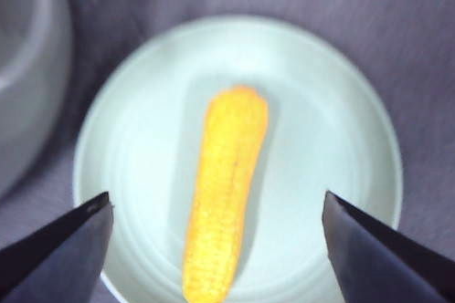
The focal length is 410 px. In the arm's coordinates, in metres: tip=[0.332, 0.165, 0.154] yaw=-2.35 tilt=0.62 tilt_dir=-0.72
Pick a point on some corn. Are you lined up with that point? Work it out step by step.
Corn: pixel (225, 193)
Going straight down, the gripper lands at: (223, 212)
Gap right in the image: about 0.001 m
Gap up in the image: about 0.011 m
Image right, in the arm's axes = (cos(yaw), sin(yaw)) = (cos(-2.35), sin(-2.35)) = (-0.703, -0.711)
Image up, in the arm's axes = (-sin(yaw), cos(yaw)) = (0.711, -0.703)
Move = gap right * image right + gap up * image up = 0.001 * (-0.703, -0.711) + 0.011 * (0.711, -0.703) = (0.007, -0.008) m
New position = tip + move = (0.332, 0.165) + (0.007, -0.008) = (0.339, 0.157) m
Length of the move = sqrt(0.007^2 + (-0.008)^2) = 0.011 m
Lined up (within 0.02 m)? 0.011 < 0.02, so yes
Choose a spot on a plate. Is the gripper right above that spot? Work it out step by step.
Plate: pixel (331, 132)
Going straight down, the gripper lands at: (223, 212)
Gap right in the image: about 0.070 m
Gap up in the image: about 0.054 m
Image right, in the arm's axes = (cos(yaw), sin(yaw)) = (cos(-2.35), sin(-2.35)) = (-0.703, -0.711)
Image up, in the arm's axes = (-sin(yaw), cos(yaw)) = (0.711, -0.703)
Move = gap right * image right + gap up * image up = 0.070 * (-0.703, -0.711) + 0.054 * (0.711, -0.703) = (-0.011, -0.088) m
New position = tip + move = (0.332, 0.165) + (-0.011, -0.088) = (0.321, 0.077) m
Length of the move = sqrt((-0.011)^2 + (-0.088)^2) = 0.089 m
Lined up (within 0.02 m)? 0.089 >= 0.02, so no
